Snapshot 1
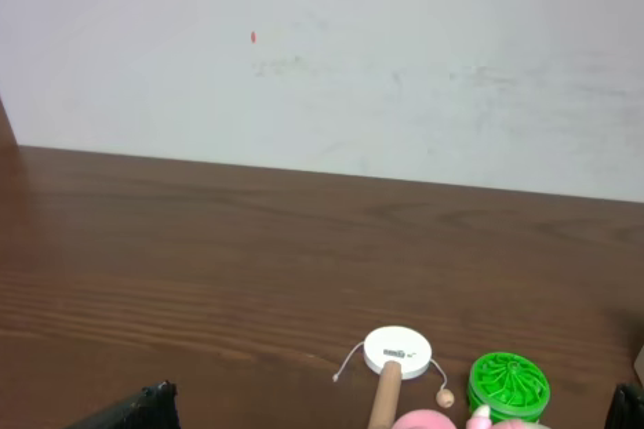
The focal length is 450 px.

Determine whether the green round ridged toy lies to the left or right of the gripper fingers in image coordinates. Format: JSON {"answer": "right"}
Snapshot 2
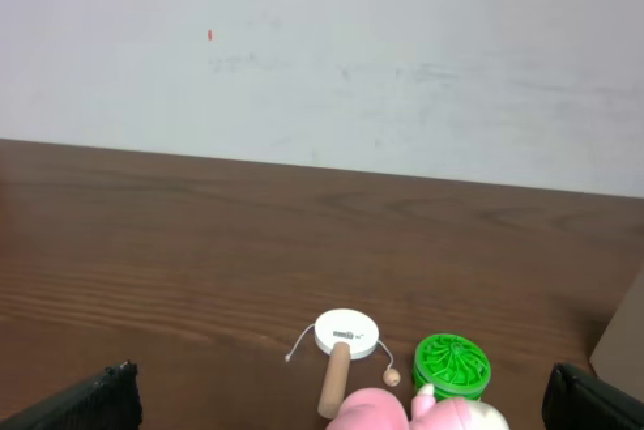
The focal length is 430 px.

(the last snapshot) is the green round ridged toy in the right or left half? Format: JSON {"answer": "right"}
